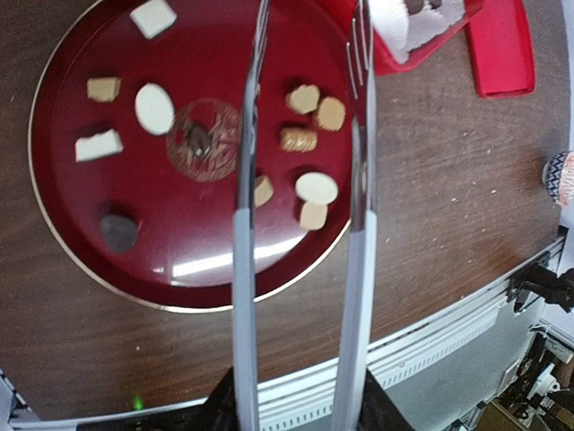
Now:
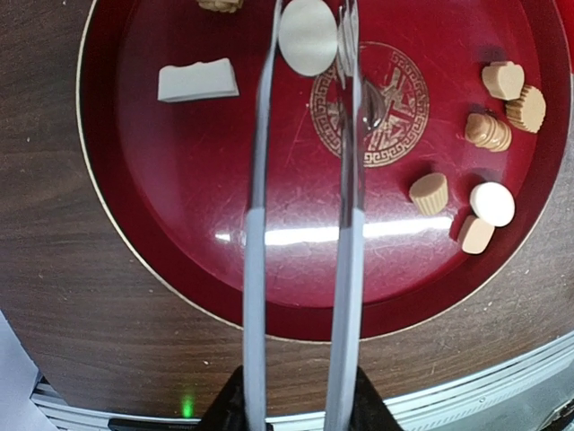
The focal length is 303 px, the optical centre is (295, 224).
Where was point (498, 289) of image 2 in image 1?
hidden
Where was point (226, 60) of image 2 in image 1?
[112, 130]
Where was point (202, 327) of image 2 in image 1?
[128, 316]
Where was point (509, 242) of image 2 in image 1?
[341, 214]
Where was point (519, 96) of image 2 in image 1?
[316, 107]
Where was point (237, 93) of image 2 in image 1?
[121, 150]
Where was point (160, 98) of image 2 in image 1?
[77, 159]
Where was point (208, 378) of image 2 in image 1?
[143, 363]
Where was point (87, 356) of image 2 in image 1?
[50, 360]
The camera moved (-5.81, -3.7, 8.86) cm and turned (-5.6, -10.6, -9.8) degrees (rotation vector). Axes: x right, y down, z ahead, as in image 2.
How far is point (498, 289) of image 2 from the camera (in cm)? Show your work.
In image 1: hidden, so can't triangulate
Depth: about 23.8 cm
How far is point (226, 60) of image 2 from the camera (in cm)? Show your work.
In image 1: (112, 130)
Lens distortion: too large to triangulate
Depth: about 11.8 cm
